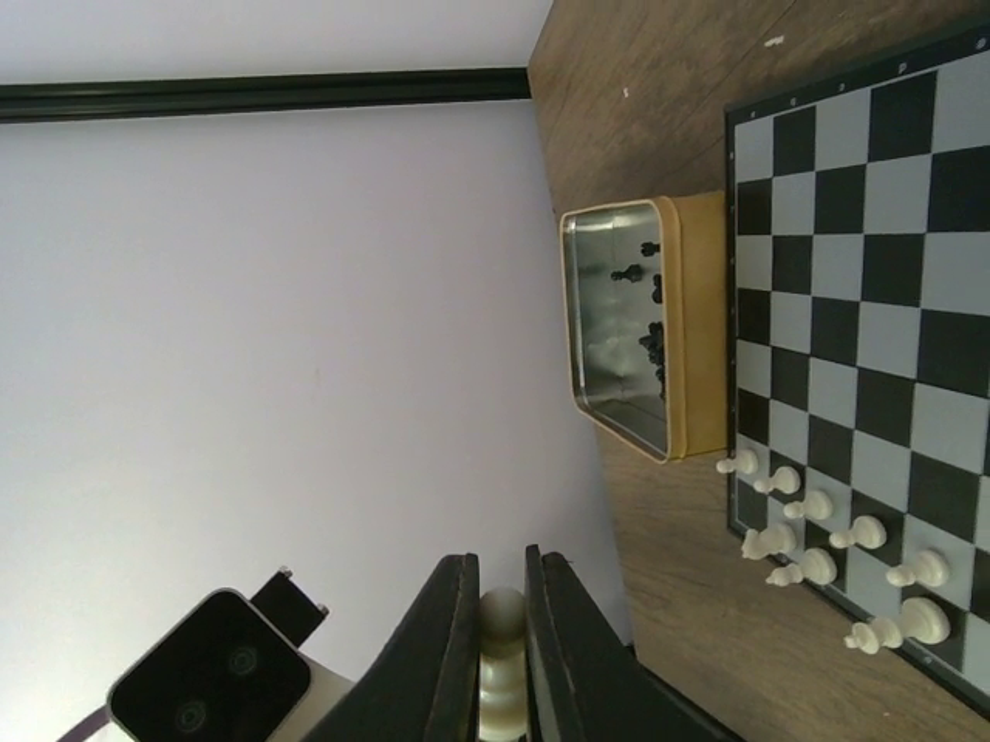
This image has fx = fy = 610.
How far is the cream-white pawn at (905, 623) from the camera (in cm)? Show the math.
Physical size: about 4.3 cm
Edge pixels: (851, 632), (948, 617)
Size in pixels = sqrt((948 - 851)^2 + (632 - 617)^2) = 98 px
Distance = focal length * physical size / size in pixels = 610 * 4.3 / 98 = 26.8 cm
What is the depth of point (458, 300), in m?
0.744
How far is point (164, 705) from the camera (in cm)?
16.3
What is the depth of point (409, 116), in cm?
76.9
